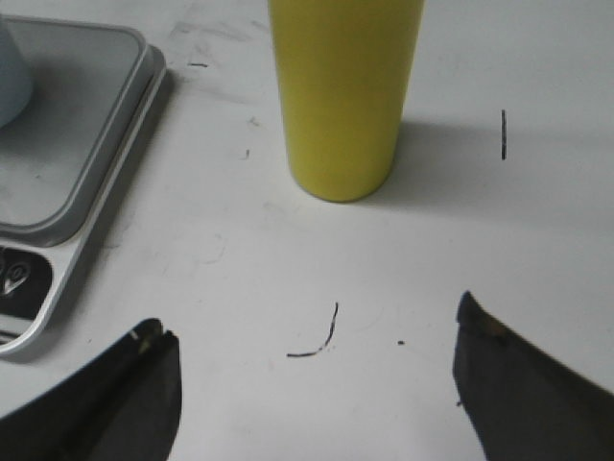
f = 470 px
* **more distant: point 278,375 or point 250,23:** point 250,23
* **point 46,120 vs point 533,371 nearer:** point 533,371
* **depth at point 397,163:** 28.7 centimetres
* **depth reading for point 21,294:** 23.3 centimetres
